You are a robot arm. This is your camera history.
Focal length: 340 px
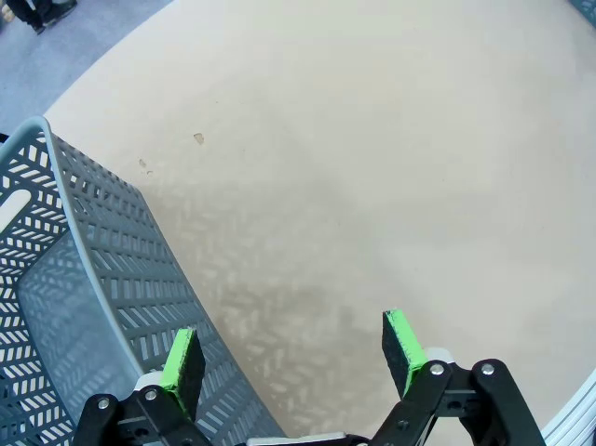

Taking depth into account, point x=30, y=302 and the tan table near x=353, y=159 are 35.4 centimeters apart.
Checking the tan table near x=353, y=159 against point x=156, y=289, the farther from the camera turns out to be the tan table near x=353, y=159.
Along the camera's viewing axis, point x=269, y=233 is 26.0 centimeters out.
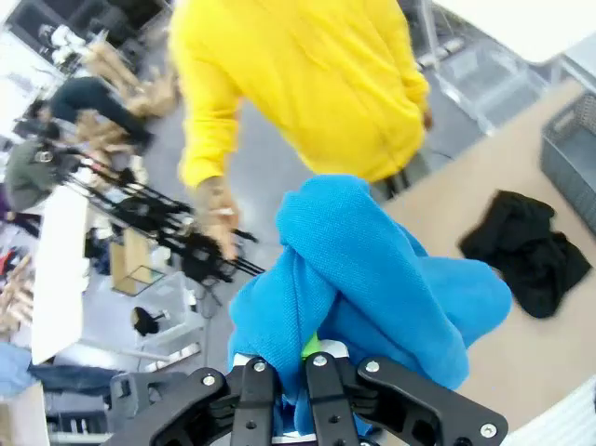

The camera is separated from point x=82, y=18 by 380.3 centimeters.
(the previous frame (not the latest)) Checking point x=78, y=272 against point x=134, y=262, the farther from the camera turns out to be point x=78, y=272.
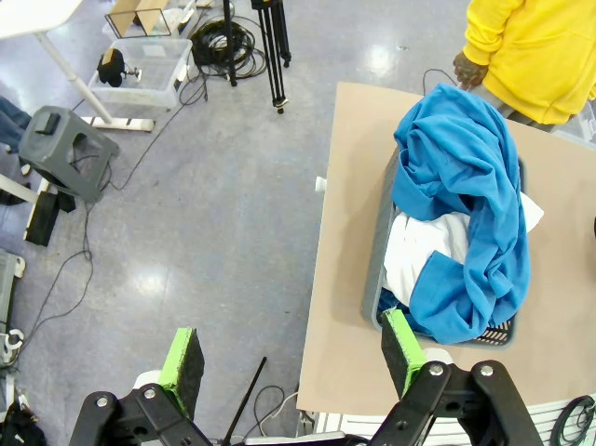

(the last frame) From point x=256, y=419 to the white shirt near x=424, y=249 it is 120.3 centimeters.
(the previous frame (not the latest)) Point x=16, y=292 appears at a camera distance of 314.0 centimeters.
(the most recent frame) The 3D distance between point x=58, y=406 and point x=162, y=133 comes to 151.0 centimeters.
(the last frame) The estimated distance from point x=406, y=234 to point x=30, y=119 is 205.8 centimeters.
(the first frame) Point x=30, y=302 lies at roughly 27.0 centimeters from the camera.
